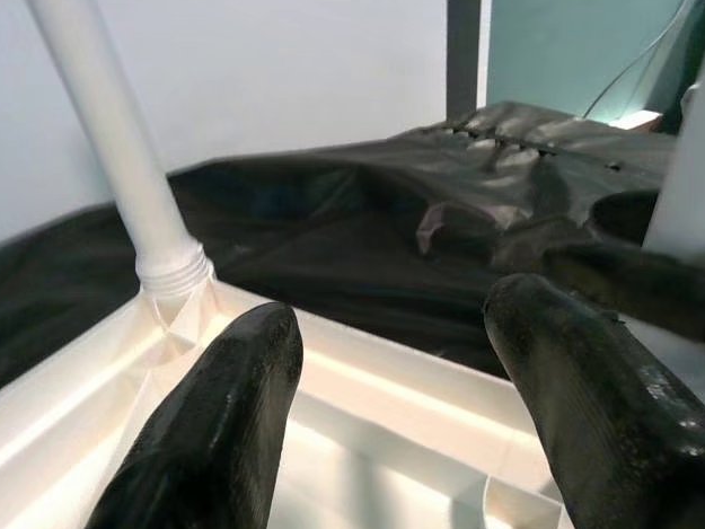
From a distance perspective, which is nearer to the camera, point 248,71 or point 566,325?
point 566,325

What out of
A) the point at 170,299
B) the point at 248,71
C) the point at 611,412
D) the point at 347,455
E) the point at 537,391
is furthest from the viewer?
the point at 248,71

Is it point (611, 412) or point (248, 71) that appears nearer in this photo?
point (611, 412)

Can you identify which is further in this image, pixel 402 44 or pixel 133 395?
pixel 402 44

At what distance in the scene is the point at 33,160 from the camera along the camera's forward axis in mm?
388

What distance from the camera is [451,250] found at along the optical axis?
1.089 feet

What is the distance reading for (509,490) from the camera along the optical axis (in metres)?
0.17

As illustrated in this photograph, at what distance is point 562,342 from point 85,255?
14.77 inches

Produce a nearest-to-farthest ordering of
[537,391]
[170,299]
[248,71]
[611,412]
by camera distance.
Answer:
[611,412] < [537,391] < [170,299] < [248,71]

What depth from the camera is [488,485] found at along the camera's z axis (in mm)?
178

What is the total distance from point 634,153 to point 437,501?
0.43 meters

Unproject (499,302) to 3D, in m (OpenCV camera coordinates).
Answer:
(0.030, 0.008, 0.095)

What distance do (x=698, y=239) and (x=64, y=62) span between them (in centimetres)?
26.5

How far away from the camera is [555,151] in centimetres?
47.9

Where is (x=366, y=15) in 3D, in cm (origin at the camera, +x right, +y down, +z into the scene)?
(1.6, -29.5, 53.7)

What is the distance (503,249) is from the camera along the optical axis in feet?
1.09

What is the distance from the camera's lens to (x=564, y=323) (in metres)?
0.07

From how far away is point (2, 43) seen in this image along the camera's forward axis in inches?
13.74

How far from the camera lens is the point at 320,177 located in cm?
40.3

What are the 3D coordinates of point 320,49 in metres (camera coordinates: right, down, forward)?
(-0.036, -0.246, 0.520)

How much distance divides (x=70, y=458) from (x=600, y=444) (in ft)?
0.69

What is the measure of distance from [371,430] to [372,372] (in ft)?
0.10

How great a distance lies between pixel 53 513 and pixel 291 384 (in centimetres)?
15.7
